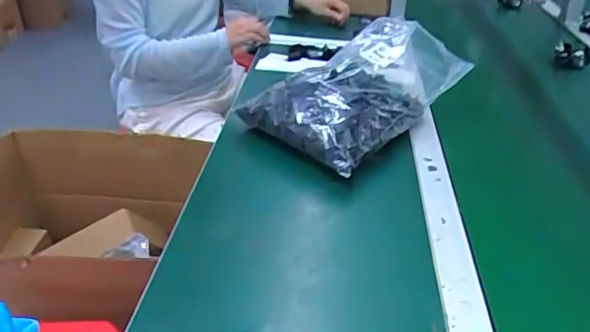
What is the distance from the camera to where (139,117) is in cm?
123.9

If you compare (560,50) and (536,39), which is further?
(536,39)

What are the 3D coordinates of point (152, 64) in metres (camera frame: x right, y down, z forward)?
(-0.335, -0.238, 1.160)

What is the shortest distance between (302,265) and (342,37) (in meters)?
0.824

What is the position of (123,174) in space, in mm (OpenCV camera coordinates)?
(-423, 21, 1219)

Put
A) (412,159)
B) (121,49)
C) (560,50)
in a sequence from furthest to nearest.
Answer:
1. (121,49)
2. (560,50)
3. (412,159)

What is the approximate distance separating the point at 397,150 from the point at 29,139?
3.155 feet

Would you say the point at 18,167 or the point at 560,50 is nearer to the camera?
the point at 560,50

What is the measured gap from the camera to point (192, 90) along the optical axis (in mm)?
1190

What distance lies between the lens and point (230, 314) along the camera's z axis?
0.473m

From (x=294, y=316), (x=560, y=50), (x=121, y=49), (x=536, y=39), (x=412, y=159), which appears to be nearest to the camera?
(x=294, y=316)

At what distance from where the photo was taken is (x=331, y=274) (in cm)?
52.0

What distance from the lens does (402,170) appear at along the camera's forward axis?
0.679 meters

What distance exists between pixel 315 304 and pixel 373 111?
12.03 inches

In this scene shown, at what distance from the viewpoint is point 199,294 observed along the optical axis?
482mm

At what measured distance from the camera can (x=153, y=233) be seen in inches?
49.56

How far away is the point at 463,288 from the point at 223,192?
295 mm

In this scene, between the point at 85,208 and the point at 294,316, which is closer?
the point at 294,316

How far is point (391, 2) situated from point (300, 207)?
0.740m

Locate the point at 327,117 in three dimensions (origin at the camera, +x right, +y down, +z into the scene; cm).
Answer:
(4.3, -6.5, 66.2)

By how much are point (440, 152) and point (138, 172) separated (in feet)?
2.516

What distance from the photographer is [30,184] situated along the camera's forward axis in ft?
4.078

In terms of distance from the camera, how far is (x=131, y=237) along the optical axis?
1.080m
